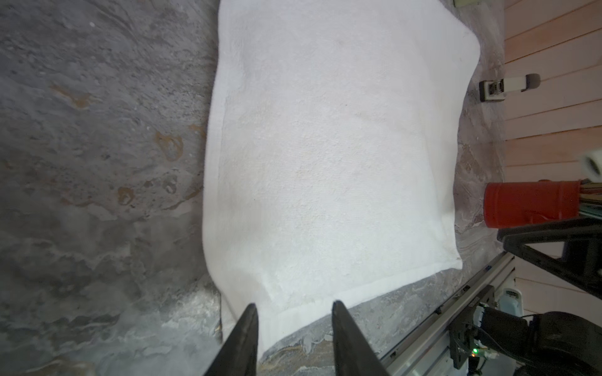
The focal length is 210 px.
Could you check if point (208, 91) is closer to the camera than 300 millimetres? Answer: yes
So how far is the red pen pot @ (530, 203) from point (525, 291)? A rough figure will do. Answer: ~356 millimetres
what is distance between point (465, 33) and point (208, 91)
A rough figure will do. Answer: ~462 millimetres
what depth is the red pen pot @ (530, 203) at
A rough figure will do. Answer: ~377 millimetres
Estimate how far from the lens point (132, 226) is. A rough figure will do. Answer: ~112 millimetres
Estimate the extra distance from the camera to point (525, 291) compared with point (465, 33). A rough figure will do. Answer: ~203 millimetres
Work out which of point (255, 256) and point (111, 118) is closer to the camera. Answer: point (111, 118)
